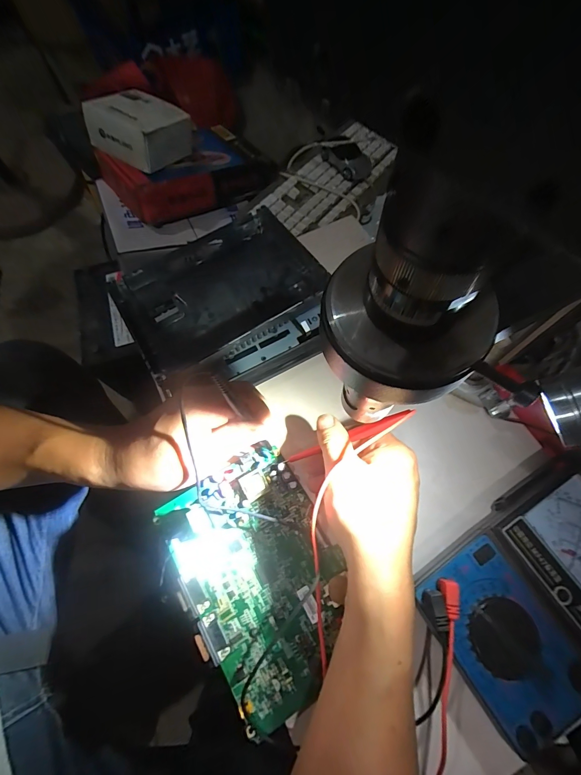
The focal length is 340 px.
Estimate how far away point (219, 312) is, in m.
0.323
